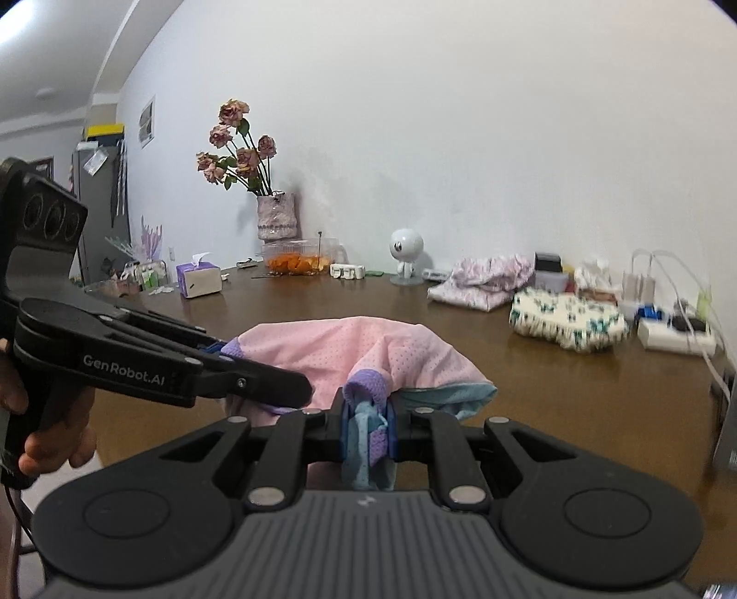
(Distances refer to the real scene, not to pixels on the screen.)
Quick check: how far is the spot at (376, 82) from the spot at (138, 422)?

96 centimetres.

Quick check: how far is the spot at (142, 272) from the spot at (212, 192)?

92 centimetres.

Quick check: how far is the spot at (634, 374) from the spot at (335, 211)?

90 centimetres.

So how far away from us is the spot at (376, 82) in this picture?

80 centimetres.

Between the spot at (335, 211) and the spot at (318, 445), which is nearer the lens?

The spot at (318, 445).

Let me know the depth of the spot at (138, 422).

30 centimetres.

What's the z-distance of the spot at (212, 192) from the camera?

145 centimetres.

